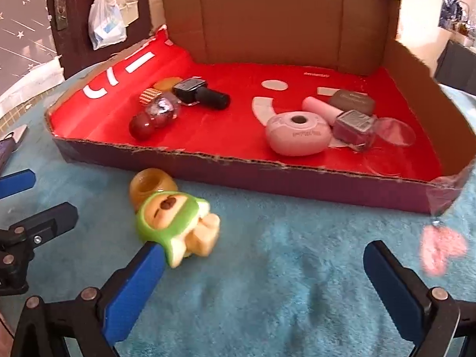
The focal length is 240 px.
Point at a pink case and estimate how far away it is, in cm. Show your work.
Location: (297, 134)
Edges: (266, 137), (331, 130)
Apparent size = sqrt((331 - 266)^2 + (137 - 130)^2) = 65 px
Real size ≈ 5.1 cm
Depth = focal length * real size / apparent size = 240 * 5.1 / 65 = 18.8 cm
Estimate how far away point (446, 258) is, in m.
0.121
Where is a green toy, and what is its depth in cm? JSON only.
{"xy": [170, 216], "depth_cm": 11.5}
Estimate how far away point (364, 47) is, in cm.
28.9
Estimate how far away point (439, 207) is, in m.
0.133
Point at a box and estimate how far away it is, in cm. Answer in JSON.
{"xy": [264, 173], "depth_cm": 13.8}
